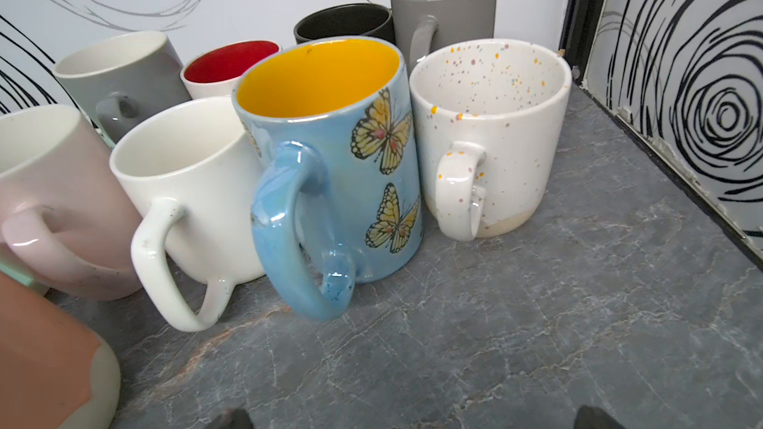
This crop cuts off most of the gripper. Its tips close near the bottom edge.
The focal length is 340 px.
To be aimed dead at the white speckled mug @ (489, 142), I should move in my camera view up.
The lateral offset of the white speckled mug @ (489, 142) from the gripper fingertips is 37mm right.
Along where the gripper points, the separation between its tips and the white speckled mug @ (489, 142) is 109mm.
